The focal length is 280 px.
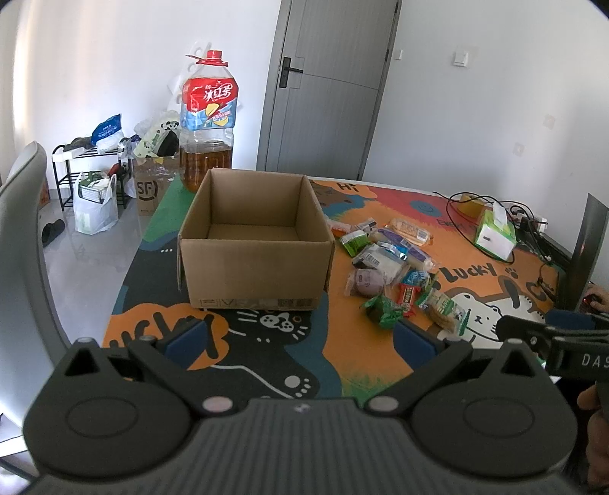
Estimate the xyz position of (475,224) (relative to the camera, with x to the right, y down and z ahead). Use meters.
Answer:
(0.503, -0.086, 0.704)

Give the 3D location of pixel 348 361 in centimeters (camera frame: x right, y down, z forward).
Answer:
(5.2, 11.9, 29.5)

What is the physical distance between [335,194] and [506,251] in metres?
0.446

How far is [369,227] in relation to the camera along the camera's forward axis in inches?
20.31

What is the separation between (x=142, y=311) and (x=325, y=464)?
1.055 feet

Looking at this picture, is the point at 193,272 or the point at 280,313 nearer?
the point at 193,272

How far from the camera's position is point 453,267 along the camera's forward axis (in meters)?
0.492

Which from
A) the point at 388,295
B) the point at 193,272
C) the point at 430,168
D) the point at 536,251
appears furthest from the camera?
the point at 430,168

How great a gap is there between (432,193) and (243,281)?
77.1 centimetres

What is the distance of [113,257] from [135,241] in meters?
0.190

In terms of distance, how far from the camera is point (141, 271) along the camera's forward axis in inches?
13.73

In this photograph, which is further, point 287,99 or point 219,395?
point 287,99

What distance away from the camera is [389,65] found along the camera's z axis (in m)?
1.756

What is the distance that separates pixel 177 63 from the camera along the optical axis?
1484mm

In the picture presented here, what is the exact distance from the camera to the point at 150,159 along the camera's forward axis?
5.083ft

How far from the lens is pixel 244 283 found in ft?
0.971

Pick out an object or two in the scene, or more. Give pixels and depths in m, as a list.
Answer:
- table [267,350]: 0.291 m
- open cardboard box [253,244]: 0.269 m

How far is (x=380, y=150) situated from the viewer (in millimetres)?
2015
